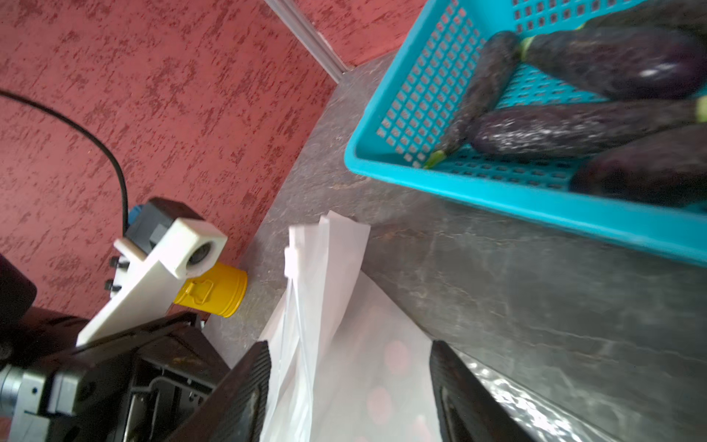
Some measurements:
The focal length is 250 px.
the teal basket at (411,108) fingertip range: 242 mm
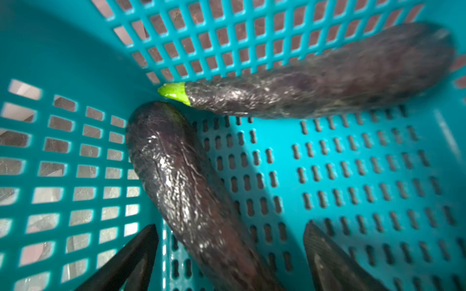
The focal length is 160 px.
the teal basket at (368,173) fingertip range: 92 mm
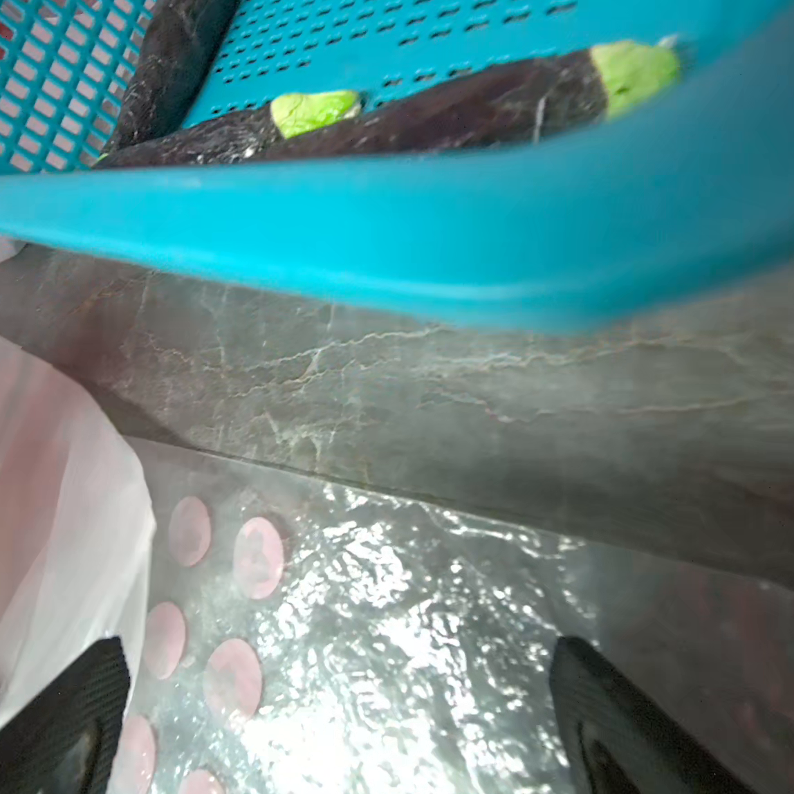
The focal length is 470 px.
the teal basket at (1,123) fingertip range: 300 mm
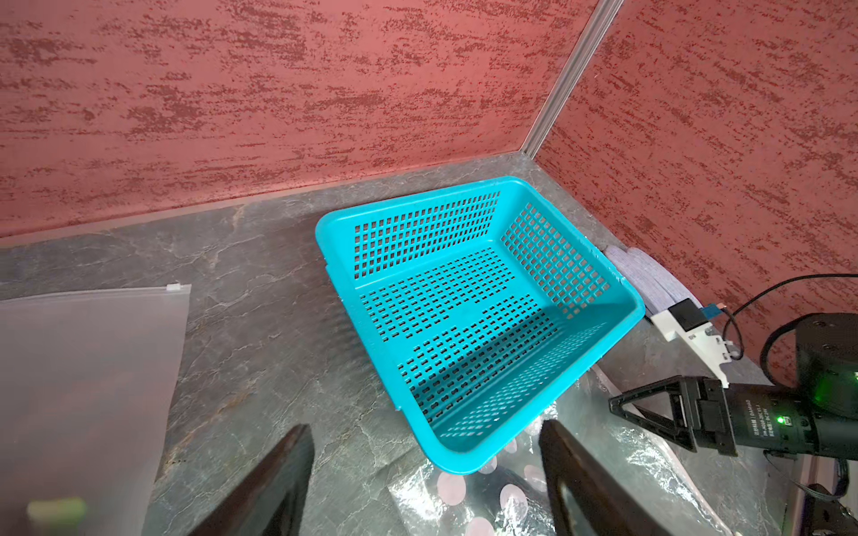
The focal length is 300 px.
the teal perforated plastic basket at (487,302) fingertip range: 366 mm
